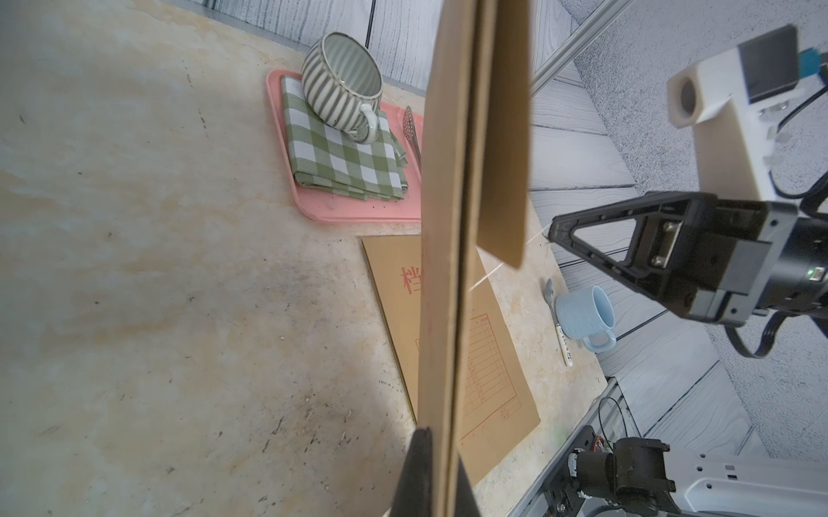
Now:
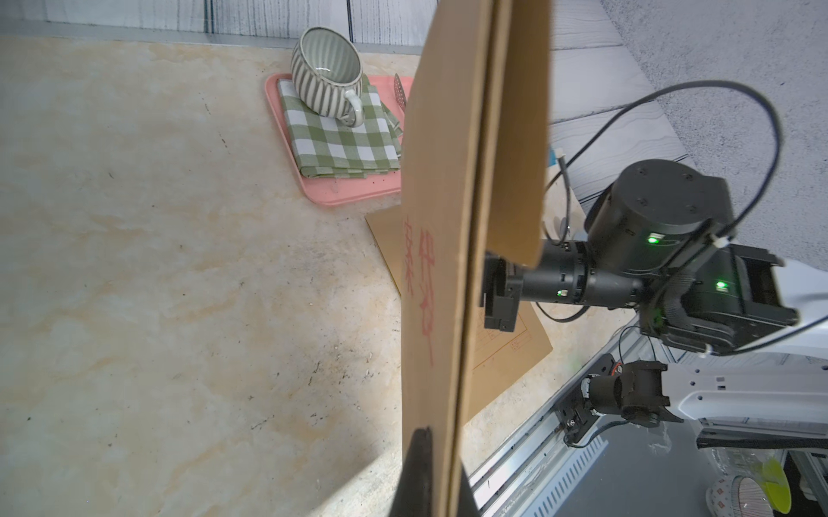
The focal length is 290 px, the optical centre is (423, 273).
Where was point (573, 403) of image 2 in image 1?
[562, 484]
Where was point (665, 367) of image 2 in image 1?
[667, 447]
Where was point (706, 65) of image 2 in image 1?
[676, 165]
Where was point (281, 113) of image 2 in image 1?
[281, 109]
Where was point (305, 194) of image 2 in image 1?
[295, 203]
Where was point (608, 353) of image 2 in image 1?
[588, 425]
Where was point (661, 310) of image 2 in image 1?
moved
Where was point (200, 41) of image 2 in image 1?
[195, 11]
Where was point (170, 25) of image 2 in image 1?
out of view
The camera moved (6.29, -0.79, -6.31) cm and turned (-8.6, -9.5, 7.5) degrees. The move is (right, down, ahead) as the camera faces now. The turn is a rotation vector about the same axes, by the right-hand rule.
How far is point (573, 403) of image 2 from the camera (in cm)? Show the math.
In image 1: (562, 484)
Lens distortion: small, but non-square pixels can throw off triangulation
Depth by eye ~ 51.9 cm
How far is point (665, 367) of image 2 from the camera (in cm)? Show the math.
In image 1: (667, 447)
Lens distortion: small, but non-square pixels can throw off triangulation
Depth by eye ~ 42.8 cm
